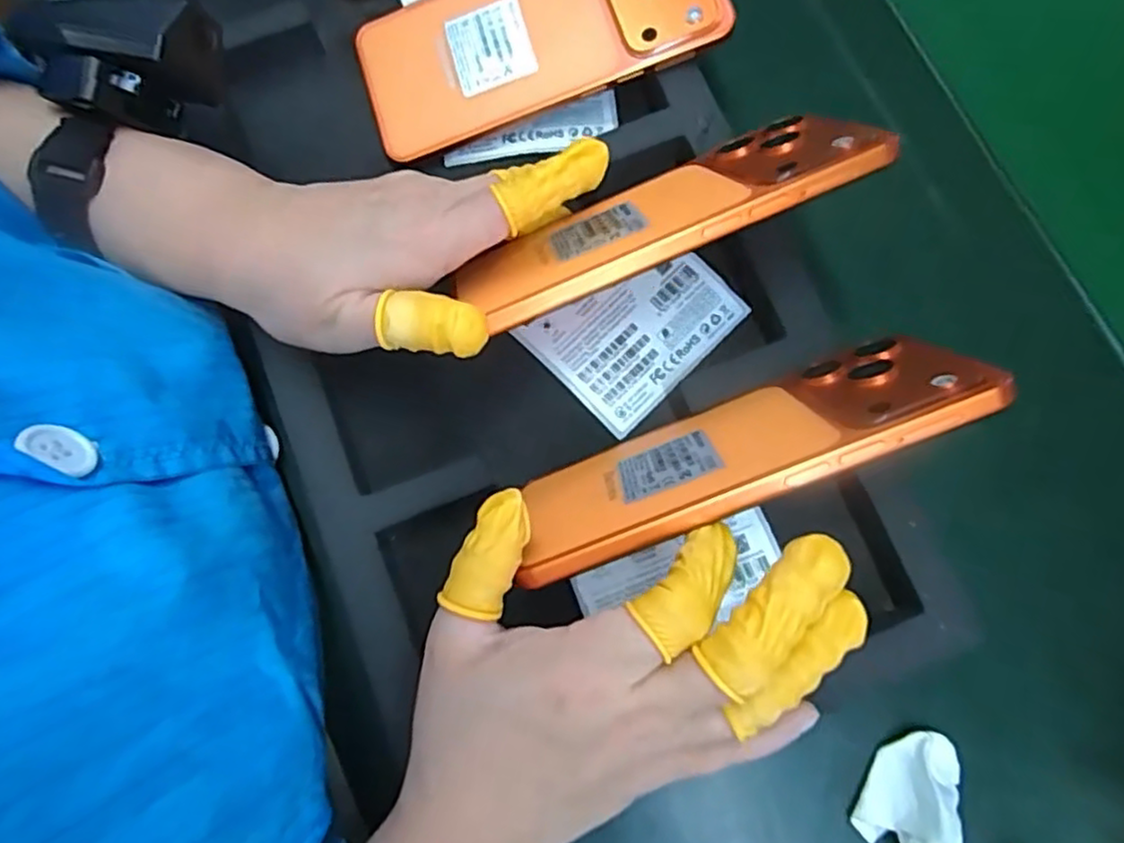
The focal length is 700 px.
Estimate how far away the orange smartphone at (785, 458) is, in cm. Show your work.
Edge pixels: (517, 577), (1013, 377)
Physical size across the view ≈ 18.3 cm
Size in the image = √((1013 - 517)² + (577 - 377)²) = 535 px
Depth = focal length × physical size / size in the image = 700 × 18.3 / 535 = 23.9 cm
